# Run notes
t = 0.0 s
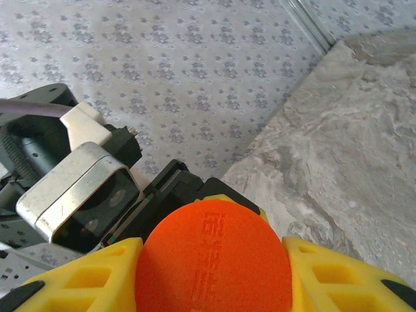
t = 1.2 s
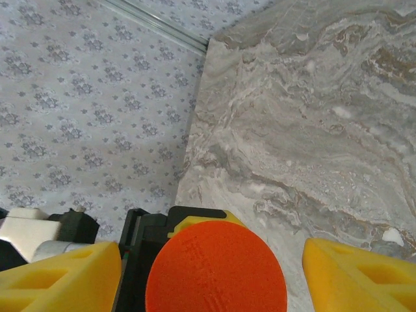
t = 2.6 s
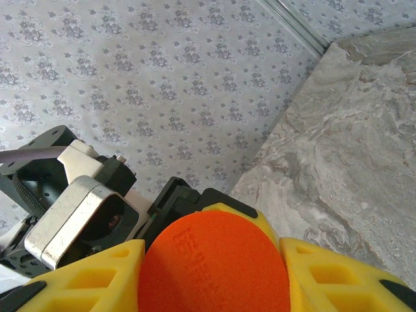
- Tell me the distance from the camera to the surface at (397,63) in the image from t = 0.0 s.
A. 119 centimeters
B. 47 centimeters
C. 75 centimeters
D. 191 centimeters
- B.
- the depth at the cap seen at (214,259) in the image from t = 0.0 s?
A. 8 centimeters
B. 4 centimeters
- A.
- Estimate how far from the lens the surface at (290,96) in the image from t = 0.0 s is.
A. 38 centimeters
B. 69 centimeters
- B.
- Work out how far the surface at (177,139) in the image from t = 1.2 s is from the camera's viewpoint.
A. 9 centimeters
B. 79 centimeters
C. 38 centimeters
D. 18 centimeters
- B.
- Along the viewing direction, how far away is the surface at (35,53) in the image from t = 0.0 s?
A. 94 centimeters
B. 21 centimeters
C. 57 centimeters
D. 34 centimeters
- C.
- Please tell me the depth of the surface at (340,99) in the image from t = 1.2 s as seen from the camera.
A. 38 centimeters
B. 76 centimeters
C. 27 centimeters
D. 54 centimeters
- A.
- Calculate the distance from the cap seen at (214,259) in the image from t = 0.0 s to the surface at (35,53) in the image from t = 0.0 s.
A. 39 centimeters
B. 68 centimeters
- B.
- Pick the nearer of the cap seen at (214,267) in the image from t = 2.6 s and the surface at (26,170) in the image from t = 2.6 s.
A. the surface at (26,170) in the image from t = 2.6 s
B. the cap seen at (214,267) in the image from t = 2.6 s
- B.
